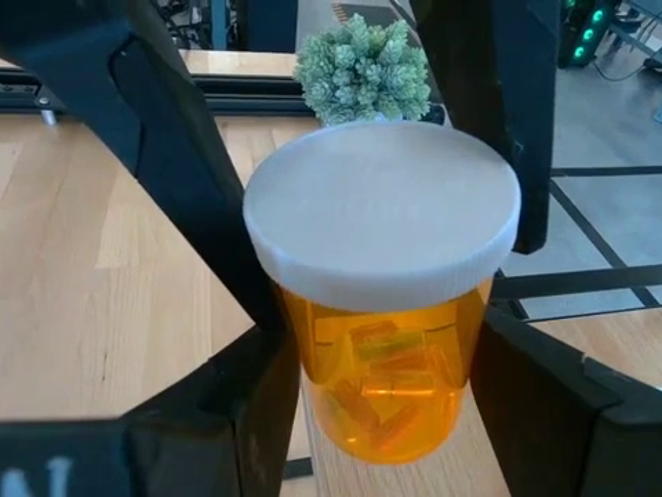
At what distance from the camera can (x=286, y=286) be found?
7.7 cm

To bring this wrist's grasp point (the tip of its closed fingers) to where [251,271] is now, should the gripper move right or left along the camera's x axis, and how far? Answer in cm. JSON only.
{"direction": "left", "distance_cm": 3.1}

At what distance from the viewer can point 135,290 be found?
0.370m

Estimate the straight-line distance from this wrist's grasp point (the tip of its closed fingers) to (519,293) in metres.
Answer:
0.104

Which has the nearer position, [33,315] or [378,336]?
[378,336]

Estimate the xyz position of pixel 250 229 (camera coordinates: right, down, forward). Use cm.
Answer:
(-1.4, -0.3, 7.9)

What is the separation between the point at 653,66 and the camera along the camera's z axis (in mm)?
3052

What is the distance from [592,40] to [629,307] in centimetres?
354.1

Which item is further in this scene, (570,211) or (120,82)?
(570,211)

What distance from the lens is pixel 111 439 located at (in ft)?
0.111

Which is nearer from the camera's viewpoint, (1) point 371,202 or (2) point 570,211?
(1) point 371,202

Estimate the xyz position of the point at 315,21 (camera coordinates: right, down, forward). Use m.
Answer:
(-0.102, -1.488, 2.889)

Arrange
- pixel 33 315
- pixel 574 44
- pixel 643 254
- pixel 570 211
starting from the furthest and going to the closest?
pixel 574 44, pixel 570 211, pixel 643 254, pixel 33 315

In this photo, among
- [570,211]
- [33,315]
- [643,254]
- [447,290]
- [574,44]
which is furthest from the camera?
[574,44]

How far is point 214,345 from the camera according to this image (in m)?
0.342

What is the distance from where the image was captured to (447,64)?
0.295 ft

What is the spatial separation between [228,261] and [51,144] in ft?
1.662

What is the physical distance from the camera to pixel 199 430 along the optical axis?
0.047 meters

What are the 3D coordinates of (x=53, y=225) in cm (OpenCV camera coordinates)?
(-25.3, -2.1, 41.0)

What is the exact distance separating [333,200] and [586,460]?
5.7 cm

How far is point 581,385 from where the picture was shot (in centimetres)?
6.3

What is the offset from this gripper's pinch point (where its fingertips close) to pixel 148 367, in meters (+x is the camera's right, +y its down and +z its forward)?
(-0.147, 0.068, 0.216)

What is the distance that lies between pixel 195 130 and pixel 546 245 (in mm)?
1844

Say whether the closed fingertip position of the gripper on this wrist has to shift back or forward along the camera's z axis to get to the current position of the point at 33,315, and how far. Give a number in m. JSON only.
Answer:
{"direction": "forward", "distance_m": 0.235}

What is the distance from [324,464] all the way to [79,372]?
0.785ft

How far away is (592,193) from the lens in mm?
2002

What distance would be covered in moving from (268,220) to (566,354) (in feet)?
0.184
